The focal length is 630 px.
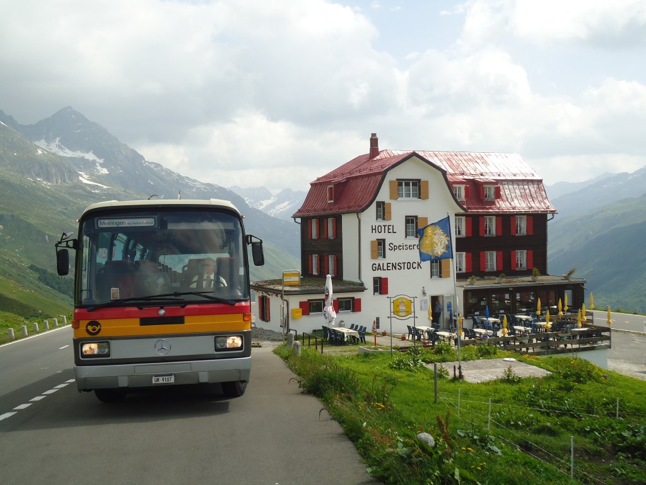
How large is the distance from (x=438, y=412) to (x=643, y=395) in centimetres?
1022

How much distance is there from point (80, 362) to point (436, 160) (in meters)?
44.4

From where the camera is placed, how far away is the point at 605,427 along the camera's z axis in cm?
1239

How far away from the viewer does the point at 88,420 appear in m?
10.3

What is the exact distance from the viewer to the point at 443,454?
279 inches

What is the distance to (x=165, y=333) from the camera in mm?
9945

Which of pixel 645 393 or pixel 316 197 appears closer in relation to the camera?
pixel 645 393

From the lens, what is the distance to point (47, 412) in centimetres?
1112

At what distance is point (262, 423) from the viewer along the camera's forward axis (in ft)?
32.1

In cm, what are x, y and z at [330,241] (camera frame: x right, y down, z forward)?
(54, -7, 4662)

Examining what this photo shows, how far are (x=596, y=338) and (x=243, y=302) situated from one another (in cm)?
2648

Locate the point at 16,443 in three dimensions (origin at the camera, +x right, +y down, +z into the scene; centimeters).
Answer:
(-435, 285, 892)

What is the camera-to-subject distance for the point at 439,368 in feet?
68.1

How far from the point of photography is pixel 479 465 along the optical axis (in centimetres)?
711

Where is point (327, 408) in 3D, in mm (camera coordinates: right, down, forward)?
(70, 2826, 10680)

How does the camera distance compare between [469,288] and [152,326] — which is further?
[469,288]

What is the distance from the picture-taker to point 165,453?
8.26 m

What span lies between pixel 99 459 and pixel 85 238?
3684 millimetres

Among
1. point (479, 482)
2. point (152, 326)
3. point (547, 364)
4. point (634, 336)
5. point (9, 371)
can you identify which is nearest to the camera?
point (479, 482)

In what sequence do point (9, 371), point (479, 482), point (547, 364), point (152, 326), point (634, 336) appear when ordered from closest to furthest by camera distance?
point (479, 482), point (152, 326), point (9, 371), point (547, 364), point (634, 336)

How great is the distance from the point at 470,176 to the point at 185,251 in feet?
139

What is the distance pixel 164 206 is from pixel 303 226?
134ft
